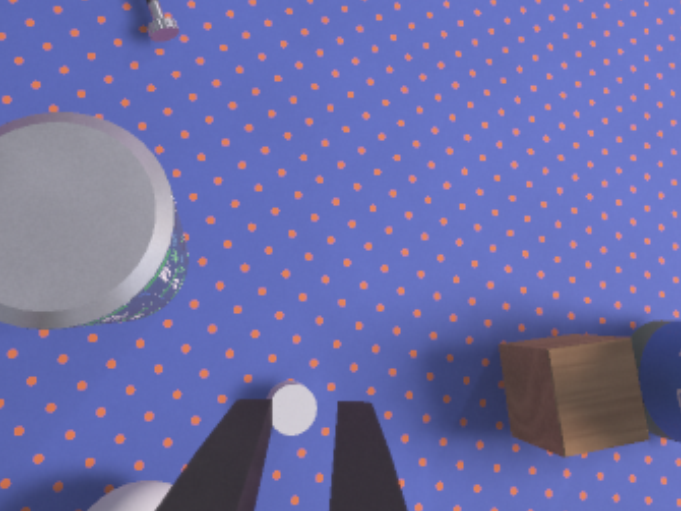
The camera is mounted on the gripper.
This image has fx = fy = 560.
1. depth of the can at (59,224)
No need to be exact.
0.13 m
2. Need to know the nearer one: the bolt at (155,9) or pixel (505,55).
the bolt at (155,9)
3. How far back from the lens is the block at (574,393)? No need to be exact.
0.26 m
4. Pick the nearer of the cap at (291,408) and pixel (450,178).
the cap at (291,408)
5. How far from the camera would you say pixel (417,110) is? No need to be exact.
0.30 m
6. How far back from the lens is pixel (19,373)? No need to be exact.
0.25 m
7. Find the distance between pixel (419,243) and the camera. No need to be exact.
0.30 m
